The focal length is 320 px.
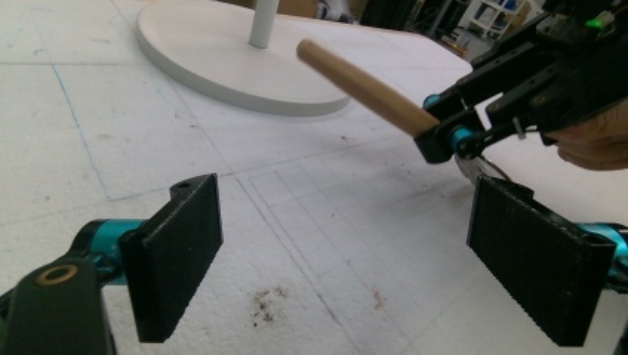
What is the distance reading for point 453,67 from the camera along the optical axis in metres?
0.566

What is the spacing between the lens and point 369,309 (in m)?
0.155

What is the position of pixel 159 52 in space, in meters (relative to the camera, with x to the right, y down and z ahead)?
(-0.118, -0.096, 0.244)

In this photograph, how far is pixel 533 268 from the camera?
73 mm

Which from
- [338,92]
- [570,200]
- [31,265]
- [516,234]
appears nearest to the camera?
[516,234]

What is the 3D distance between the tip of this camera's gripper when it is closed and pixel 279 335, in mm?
65

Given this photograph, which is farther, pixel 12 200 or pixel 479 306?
pixel 479 306

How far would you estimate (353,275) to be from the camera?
16.6cm

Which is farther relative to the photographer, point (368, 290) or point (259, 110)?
point (259, 110)

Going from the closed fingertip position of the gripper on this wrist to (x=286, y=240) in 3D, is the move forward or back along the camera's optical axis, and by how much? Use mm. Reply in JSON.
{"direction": "forward", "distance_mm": 55}

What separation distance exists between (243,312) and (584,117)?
0.197m

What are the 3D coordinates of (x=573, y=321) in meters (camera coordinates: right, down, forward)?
(0.052, 0.029, 0.064)

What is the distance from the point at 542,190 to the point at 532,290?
303mm

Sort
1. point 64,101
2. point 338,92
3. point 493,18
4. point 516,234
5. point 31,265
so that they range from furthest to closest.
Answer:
point 493,18
point 338,92
point 64,101
point 31,265
point 516,234

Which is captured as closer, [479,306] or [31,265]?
[31,265]

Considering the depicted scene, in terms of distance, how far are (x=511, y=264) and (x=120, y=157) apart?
18.1 centimetres

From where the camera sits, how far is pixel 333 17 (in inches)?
93.63

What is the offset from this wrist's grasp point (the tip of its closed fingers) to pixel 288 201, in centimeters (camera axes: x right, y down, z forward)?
(-2.5, 0.7, 7.6)

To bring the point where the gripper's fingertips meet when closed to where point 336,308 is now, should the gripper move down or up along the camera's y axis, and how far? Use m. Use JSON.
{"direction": "down", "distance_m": 0.054}

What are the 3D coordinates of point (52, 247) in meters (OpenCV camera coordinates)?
(-0.104, 0.028, 0.127)

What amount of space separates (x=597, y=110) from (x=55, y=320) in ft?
0.748

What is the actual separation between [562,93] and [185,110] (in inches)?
8.79

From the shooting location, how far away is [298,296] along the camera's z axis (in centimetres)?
14.7

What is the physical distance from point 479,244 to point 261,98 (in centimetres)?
19.0

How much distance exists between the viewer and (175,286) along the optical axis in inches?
2.83

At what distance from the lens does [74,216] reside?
0.139 m

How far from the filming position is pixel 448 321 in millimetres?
165
